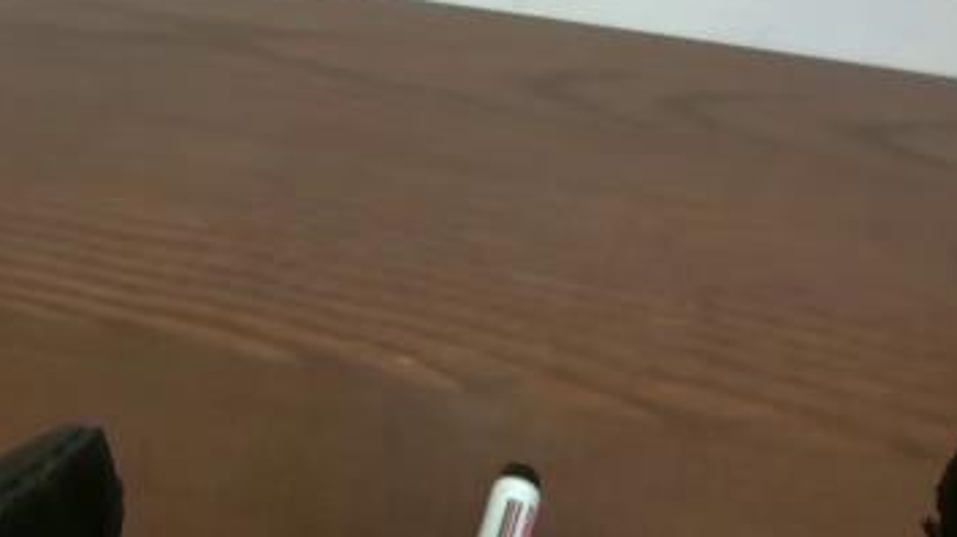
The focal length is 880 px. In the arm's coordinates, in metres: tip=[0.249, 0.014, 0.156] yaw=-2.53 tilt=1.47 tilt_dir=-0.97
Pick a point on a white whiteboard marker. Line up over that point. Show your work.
White whiteboard marker: at (516, 494)
Spot straight below the gripper: below the image
Gap right in the image: about 0.015 m
Gap up in the image: about 0.113 m
Image right, in the arm's axes = (cos(yaw), sin(yaw)) = (cos(-2.53), sin(-2.53)) = (-0.819, -0.574)
Image up, in the arm's axes = (-sin(yaw), cos(yaw)) = (0.574, -0.819)
Move = gap right * image right + gap up * image up = 0.015 * (-0.819, -0.574) + 0.113 * (0.574, -0.819) = (0.053, -0.101) m
Goal = tip + move = (0.249, 0.014) + (0.053, -0.101) = (0.302, -0.087) m
Distance to move = sqrt(0.053^2 + (-0.101)^2) = 0.114 m
Lined up already (within 0.02 m)? 0.114 >= 0.02, so no
